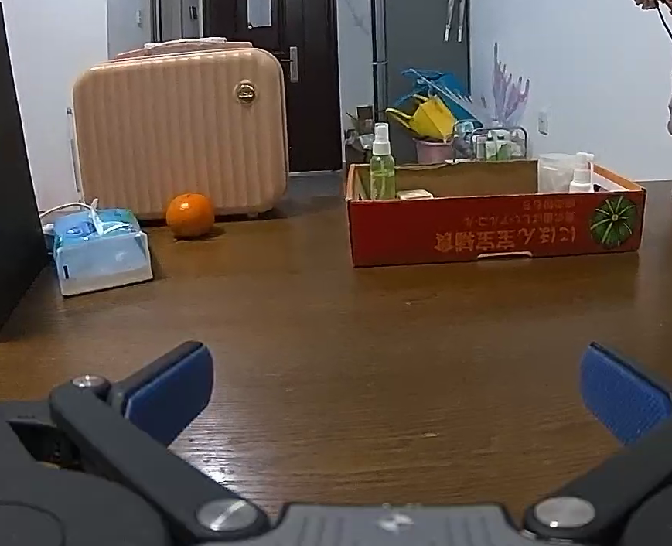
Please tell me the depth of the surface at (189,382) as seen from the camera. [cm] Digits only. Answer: 13.2
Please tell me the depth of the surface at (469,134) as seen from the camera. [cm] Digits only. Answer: 247.8
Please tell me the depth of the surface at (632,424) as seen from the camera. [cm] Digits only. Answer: 10.5
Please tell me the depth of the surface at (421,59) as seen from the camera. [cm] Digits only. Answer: 317.2
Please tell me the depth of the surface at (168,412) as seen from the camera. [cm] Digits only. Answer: 12.2
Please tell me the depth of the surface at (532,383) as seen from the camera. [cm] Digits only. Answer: 36.7
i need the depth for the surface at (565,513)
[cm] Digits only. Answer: 6.1
